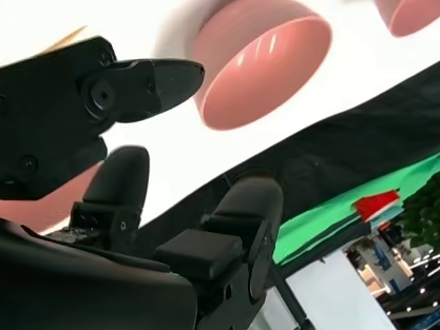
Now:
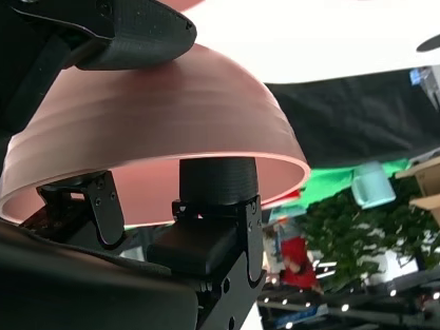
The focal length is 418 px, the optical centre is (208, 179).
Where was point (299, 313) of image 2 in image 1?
[429, 316]
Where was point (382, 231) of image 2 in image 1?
out of view
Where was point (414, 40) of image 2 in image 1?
out of view
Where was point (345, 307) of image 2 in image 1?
out of view
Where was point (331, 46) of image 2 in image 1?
[387, 63]
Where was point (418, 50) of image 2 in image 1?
out of view
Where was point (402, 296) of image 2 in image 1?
out of view
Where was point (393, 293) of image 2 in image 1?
out of view
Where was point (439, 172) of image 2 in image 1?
out of view
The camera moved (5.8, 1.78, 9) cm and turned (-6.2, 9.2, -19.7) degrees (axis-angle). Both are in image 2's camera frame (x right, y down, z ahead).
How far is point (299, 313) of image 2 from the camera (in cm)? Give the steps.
Match in image 1: (429, 316)
Lens distortion: small
With the camera's turn undone = (429, 316) rotated by (6.2, -9.2, 19.7) degrees = (299, 311)
Parallax in y = 311 − 313 = -2 px, too small to triangulate
Depth by eye ≈ 586.5 cm
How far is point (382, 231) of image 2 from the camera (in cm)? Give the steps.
Match in image 1: out of view, so can't triangulate
Depth by eye ≈ 375.1 cm
